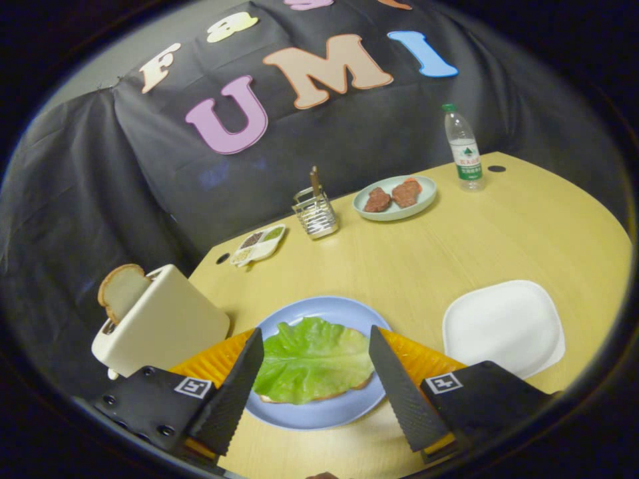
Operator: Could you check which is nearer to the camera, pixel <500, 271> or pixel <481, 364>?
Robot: pixel <481, 364>
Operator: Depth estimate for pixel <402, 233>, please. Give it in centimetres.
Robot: 39.9
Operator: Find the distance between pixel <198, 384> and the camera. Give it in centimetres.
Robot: 5.9
